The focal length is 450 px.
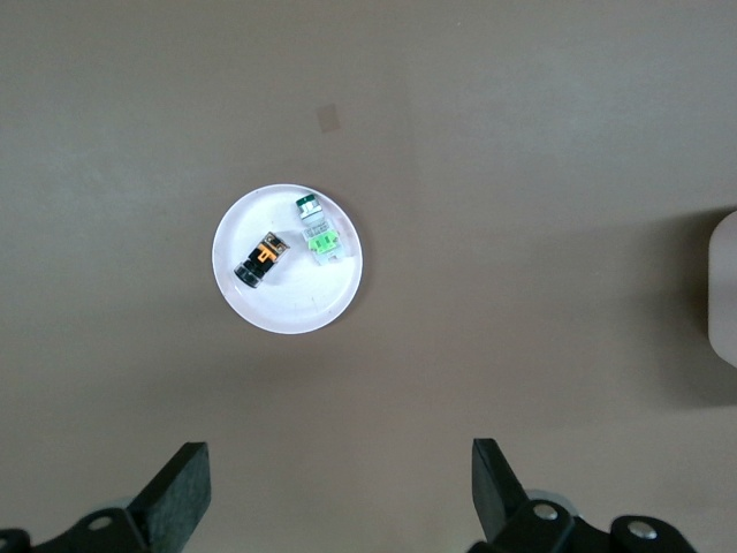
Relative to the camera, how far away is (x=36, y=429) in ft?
2.052

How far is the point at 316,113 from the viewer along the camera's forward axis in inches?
20.88

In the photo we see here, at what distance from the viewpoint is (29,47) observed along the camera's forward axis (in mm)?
529

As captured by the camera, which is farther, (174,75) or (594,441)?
(594,441)

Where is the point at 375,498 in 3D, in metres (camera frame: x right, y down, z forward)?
(0.005, 0.305, 0.626)

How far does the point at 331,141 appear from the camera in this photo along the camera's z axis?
1.759 ft

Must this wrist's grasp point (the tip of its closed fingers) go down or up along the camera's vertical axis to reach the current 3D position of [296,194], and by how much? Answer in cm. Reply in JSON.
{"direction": "up", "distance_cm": 16.9}

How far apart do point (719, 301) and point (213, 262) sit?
0.610m

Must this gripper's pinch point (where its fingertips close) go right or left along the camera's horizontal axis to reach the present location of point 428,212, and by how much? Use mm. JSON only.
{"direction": "right", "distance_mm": 80}

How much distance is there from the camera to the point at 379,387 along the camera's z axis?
59.4 cm

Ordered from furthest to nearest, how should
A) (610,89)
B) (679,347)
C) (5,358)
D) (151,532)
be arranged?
(5,358)
(679,347)
(610,89)
(151,532)

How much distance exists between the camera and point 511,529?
0.325ft

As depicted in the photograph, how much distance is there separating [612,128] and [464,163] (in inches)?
6.93

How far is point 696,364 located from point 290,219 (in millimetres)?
551

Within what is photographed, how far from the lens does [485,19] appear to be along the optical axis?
0.503m

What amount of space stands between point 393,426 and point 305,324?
0.606 ft

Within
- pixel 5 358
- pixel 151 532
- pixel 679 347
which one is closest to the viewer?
pixel 151 532

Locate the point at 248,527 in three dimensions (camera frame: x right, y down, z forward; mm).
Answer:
(-180, 356, 643)

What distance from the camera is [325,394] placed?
59.9 cm

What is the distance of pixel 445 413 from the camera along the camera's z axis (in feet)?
1.960

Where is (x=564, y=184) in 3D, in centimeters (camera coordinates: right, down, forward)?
(23.2, -11.6, 53.5)

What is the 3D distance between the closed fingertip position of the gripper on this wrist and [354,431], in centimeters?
46.6

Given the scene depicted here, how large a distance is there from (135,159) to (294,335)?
0.296 metres

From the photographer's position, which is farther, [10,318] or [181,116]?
[10,318]

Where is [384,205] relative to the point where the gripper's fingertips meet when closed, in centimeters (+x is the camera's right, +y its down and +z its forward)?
(2.5, -15.5, 38.4)

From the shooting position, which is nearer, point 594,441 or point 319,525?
point 594,441

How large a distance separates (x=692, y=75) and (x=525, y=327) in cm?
34.7
